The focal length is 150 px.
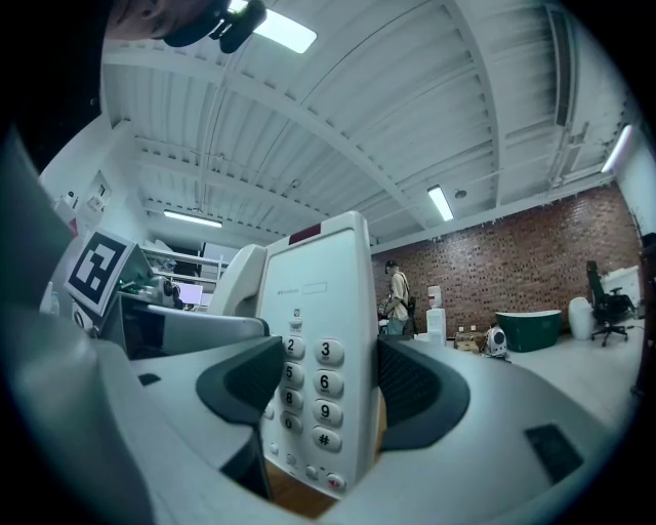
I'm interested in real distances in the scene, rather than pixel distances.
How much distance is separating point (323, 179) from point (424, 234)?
260.2 centimetres

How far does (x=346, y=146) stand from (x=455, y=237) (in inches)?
111.69

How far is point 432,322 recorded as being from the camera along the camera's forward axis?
2423mm

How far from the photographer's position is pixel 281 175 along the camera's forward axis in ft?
6.683

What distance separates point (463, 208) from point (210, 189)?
15.798 feet

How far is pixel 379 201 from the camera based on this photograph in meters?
2.644

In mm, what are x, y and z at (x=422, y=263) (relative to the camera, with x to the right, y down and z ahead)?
(2085, 78, 3188)

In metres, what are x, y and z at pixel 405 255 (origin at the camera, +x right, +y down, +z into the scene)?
(1.829, -0.091, 3.554)

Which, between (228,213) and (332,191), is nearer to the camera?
(332,191)

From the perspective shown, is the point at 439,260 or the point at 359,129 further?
the point at 439,260

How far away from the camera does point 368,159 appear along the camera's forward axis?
68.48 inches

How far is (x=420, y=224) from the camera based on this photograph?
3031mm

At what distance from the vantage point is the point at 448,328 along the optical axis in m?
2.482

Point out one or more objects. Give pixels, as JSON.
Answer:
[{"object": "keypad", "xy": [317, 379]}]

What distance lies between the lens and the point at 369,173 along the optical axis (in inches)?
72.33

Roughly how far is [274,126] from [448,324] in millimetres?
4190

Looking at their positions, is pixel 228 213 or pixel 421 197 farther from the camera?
pixel 228 213

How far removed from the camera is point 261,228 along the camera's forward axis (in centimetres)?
362.1
